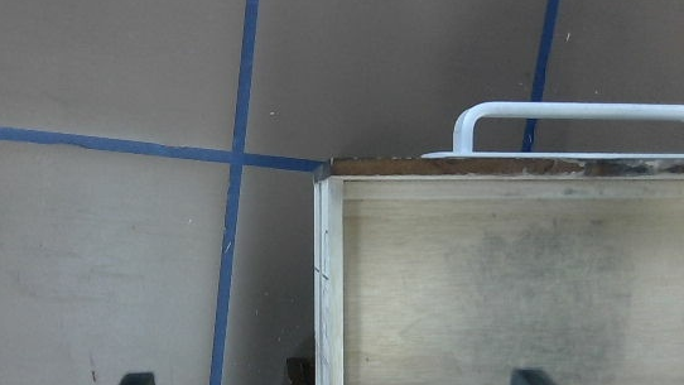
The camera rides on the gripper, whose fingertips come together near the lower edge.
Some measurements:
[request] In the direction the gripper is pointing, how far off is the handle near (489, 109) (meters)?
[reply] 0.20
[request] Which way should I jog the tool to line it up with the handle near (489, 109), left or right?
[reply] right
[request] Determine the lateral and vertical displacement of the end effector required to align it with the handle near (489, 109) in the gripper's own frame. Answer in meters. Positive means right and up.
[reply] 0.10, 0.07
